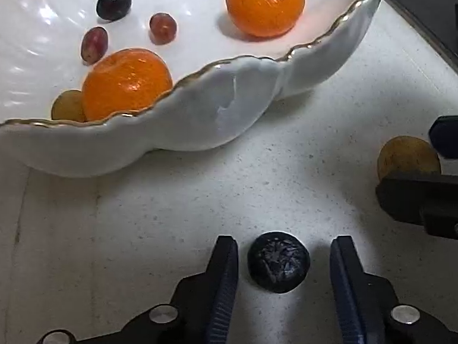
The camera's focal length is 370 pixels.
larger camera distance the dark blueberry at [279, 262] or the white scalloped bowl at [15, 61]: The white scalloped bowl
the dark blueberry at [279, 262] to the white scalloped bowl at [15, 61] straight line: 22.2 centimetres
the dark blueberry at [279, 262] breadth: 2.2 centimetres
